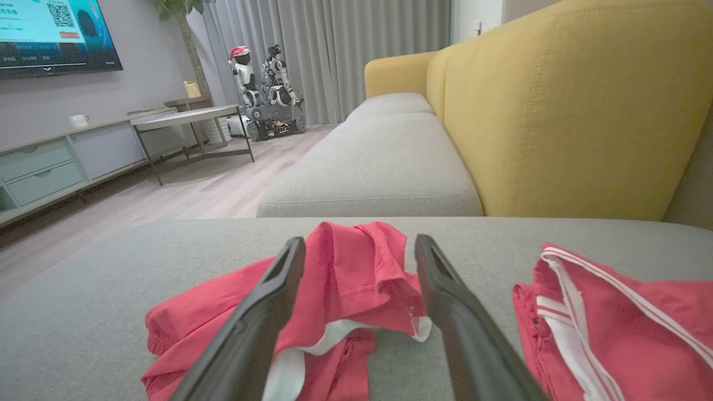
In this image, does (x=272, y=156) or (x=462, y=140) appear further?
(x=272, y=156)

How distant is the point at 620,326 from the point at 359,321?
191 mm

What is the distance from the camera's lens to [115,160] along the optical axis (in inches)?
80.87

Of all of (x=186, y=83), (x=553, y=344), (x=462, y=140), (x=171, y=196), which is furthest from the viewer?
(x=186, y=83)

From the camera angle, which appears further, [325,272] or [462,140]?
[462,140]

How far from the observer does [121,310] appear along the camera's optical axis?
0.323 m

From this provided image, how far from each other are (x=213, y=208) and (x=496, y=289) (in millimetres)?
1625

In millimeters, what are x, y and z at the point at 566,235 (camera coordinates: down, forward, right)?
(18, 363, 281)

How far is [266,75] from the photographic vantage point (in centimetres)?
324.1

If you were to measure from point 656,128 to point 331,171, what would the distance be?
0.640 meters

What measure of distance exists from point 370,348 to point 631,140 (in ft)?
1.770

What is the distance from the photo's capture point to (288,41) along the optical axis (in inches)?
132.91

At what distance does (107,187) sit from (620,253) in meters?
3.093

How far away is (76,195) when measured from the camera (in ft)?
6.760

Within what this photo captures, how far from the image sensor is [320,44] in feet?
10.999

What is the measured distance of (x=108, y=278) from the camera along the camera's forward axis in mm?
395

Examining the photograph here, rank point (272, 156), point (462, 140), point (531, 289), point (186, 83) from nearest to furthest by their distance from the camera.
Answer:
point (531, 289) < point (462, 140) < point (272, 156) < point (186, 83)

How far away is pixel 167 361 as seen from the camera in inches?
7.82

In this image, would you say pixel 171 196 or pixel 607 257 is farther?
pixel 171 196

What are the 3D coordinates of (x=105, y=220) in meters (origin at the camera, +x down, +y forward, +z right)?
(-0.015, 1.623, -1.526)

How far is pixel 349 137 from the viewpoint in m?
1.075

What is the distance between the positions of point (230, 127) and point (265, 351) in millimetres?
3961

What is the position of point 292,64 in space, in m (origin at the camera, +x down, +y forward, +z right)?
(-2.028, 3.493, -0.828)
